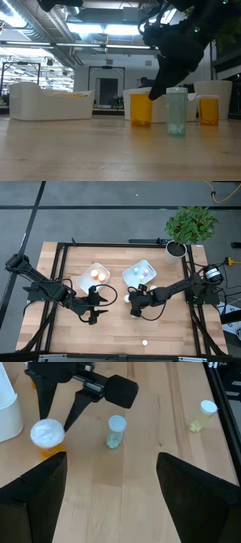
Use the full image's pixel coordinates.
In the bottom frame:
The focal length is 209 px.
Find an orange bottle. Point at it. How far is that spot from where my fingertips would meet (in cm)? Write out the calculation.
Where the fingertips would meet: at (112, 465), depth ≈ 11.0 cm
Orange bottle: at (46, 437), depth ≈ 28.5 cm
Forward = object depth - fingertip depth = 28.5 - 11.0 = 17.5 cm
Right of the fingertips ≈ -7.4 cm
Down from the fingertips ≈ -0.7 cm
Total distance = √(forward² + right² + down²) = √(17.5² + (-7.4)² + (-0.7)²) = 19.0 cm
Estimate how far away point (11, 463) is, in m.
0.332
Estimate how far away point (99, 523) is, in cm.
28.6
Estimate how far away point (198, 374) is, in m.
0.493
